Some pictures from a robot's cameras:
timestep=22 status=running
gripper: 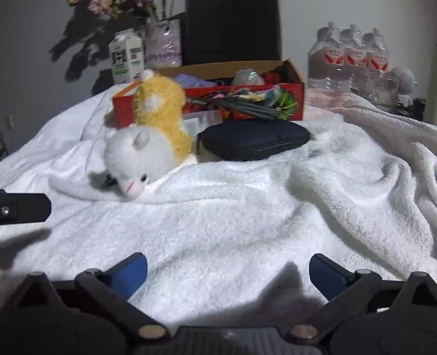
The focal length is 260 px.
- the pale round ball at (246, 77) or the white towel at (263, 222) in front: the white towel
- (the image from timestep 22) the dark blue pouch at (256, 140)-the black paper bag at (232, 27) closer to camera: the dark blue pouch
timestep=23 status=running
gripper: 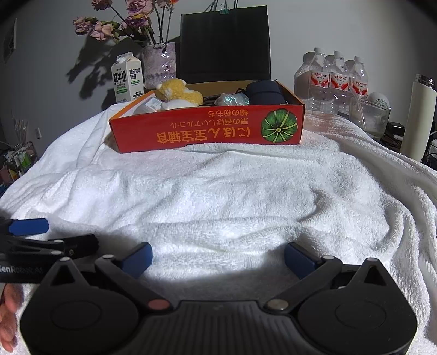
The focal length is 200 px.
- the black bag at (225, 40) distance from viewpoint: 16.4 inches
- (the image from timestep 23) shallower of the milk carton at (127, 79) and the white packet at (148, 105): the white packet
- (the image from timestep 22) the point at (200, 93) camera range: 15.3 inches
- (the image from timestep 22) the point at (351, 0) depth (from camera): 20.2 inches
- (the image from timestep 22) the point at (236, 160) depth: 10.1 inches
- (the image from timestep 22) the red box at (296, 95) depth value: 14.6 inches
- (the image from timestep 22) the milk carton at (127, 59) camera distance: 25.2 inches
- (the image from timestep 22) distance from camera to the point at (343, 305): 2.5 inches
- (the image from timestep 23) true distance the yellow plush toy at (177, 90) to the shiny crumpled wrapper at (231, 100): 4.5 inches
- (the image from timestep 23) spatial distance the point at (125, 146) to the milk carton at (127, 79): 12.6 inches
